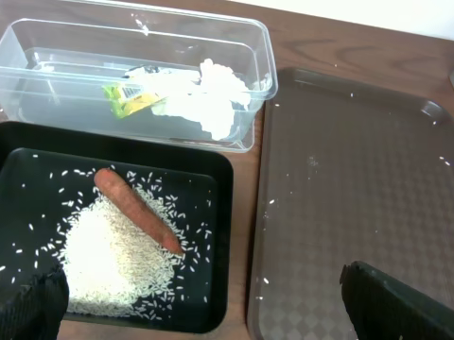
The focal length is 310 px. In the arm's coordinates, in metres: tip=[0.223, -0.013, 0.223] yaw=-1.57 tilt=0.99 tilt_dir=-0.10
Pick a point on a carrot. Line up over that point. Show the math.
Carrot: at (113, 187)
Where the gripper would land: (163, 325)
Offset right in the image: about -0.063 m
Offset up in the image: about 0.127 m
Image right, in the arm's axes = (cos(yaw), sin(yaw)) = (cos(-1.57), sin(-1.57)) = (0.001, -1.000)
Image up, in the arm's axes = (-sin(yaw), cos(yaw)) = (1.000, 0.001)
Move = offset right * image right + offset up * image up = -0.063 * (0.001, -1.000) + 0.127 * (1.000, 0.001) = (0.127, 0.063) m
New position = tip + move = (0.223, -0.013) + (0.127, 0.063) = (0.350, 0.050) m
Length of the move = sqrt(0.127^2 + 0.063^2) = 0.142 m
Lined up already (within 0.02 m)? 0.142 >= 0.02, so no
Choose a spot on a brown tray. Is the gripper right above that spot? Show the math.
Brown tray: at (369, 197)
Where the gripper would land: (163, 325)
Offset right in the image: about 0.253 m
Offset up in the image: about 0.152 m
Image right, in the arm's axes = (cos(yaw), sin(yaw)) = (cos(-1.57), sin(-1.57)) = (0.001, -1.000)
Image up, in the arm's axes = (-sin(yaw), cos(yaw)) = (1.000, 0.001)
Move = offset right * image right + offset up * image up = 0.253 * (0.001, -1.000) + 0.152 * (1.000, 0.001) = (0.152, -0.253) m
New position = tip + move = (0.223, -0.013) + (0.152, -0.253) = (0.375, -0.266) m
Length of the move = sqrt(0.152^2 + (-0.253)^2) = 0.295 m
Lined up (within 0.02 m)? 0.295 >= 0.02, so no
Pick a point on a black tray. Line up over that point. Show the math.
Black tray: at (23, 151)
Where the gripper would land: (163, 325)
Offset right in the image: about -0.177 m
Offset up in the image: about 0.179 m
Image right, in the arm's axes = (cos(yaw), sin(yaw)) = (cos(-1.57), sin(-1.57)) = (0.001, -1.000)
Image up, in the arm's axes = (-sin(yaw), cos(yaw)) = (1.000, 0.001)
Move = offset right * image right + offset up * image up = -0.177 * (0.001, -1.000) + 0.179 * (1.000, 0.001) = (0.179, 0.177) m
New position = tip + move = (0.223, -0.013) + (0.179, 0.177) = (0.402, 0.164) m
Length of the move = sqrt(0.179^2 + 0.177^2) = 0.252 m
Lined up already (within 0.02 m)? 0.252 >= 0.02, so no
